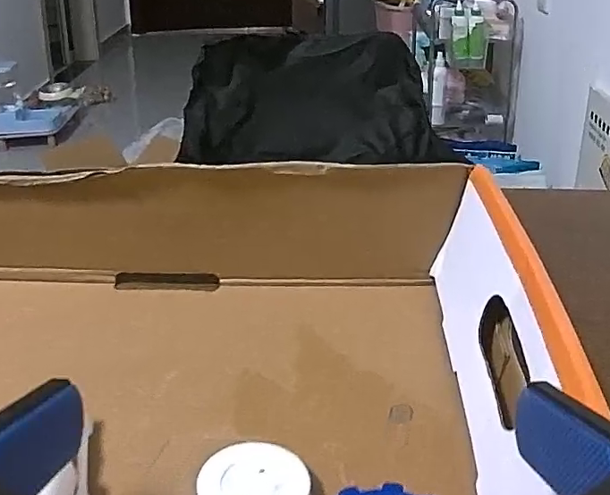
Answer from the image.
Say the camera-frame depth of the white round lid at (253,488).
approximately 220 mm
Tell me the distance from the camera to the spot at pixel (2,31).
approximately 2634 mm
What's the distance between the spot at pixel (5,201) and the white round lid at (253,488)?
approximately 215 mm
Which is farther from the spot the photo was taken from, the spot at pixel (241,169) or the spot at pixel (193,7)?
the spot at pixel (193,7)
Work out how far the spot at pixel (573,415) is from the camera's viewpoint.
approximately 109 mm
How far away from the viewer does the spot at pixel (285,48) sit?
approximately 1396 mm
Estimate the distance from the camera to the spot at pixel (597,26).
approximately 1237 mm
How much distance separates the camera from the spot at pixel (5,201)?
approximately 336 mm
